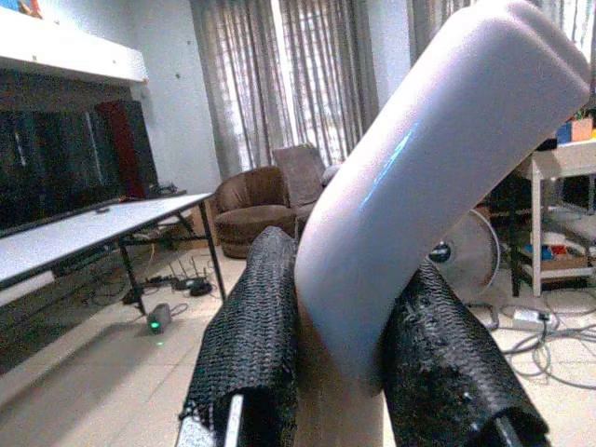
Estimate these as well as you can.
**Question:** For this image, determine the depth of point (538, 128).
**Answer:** about 6.3 cm

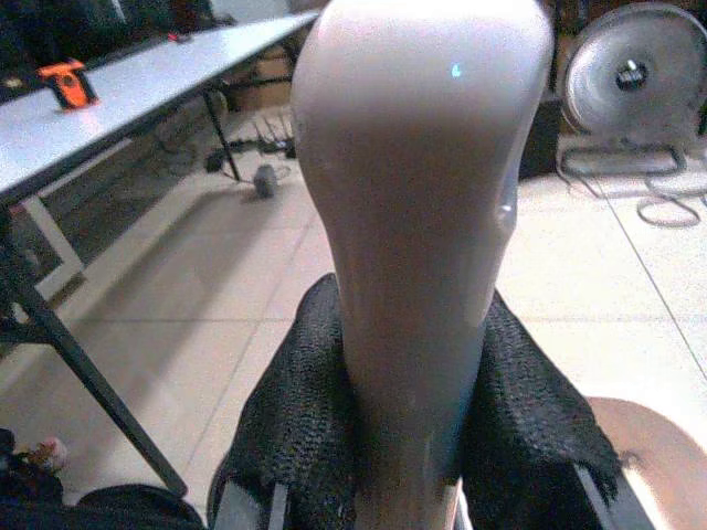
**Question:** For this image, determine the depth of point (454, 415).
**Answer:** about 6.1 cm

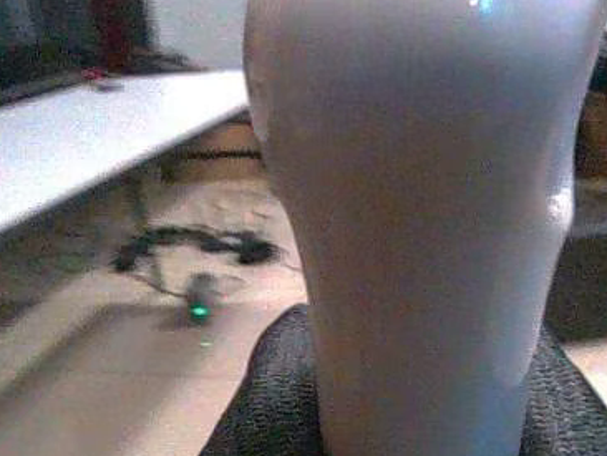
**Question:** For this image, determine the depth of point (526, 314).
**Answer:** about 5.4 cm

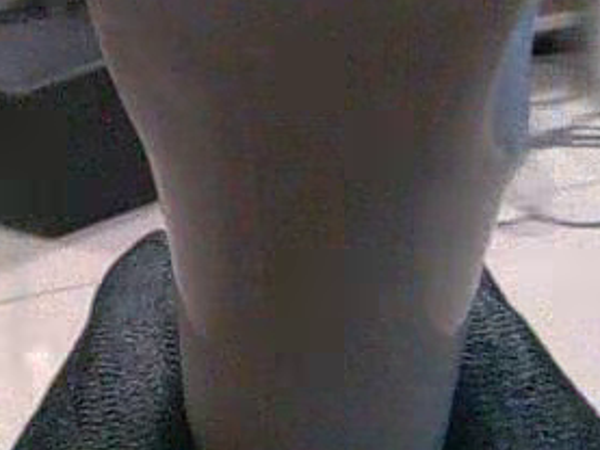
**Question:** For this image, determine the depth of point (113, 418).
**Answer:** about 6.0 cm

